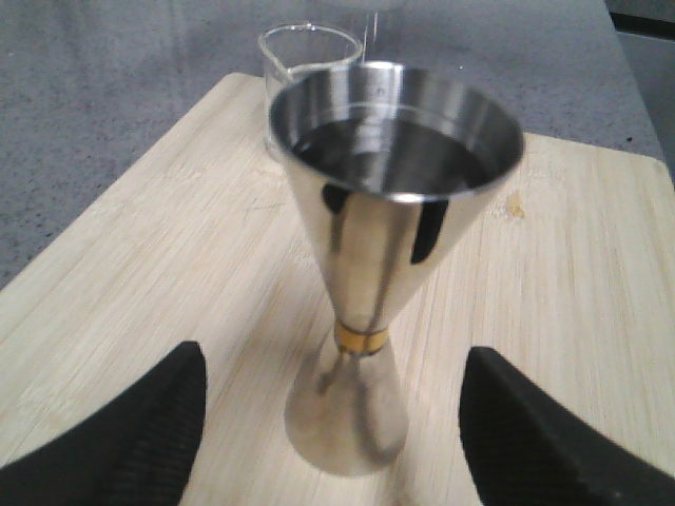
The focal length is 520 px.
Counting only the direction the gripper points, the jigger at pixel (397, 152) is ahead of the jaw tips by 19 mm.
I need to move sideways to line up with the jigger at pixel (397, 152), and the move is 14 mm to the right.
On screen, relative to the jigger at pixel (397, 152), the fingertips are lower.
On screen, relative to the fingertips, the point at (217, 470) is lower.
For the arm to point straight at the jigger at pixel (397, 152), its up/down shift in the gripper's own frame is 47 mm up.
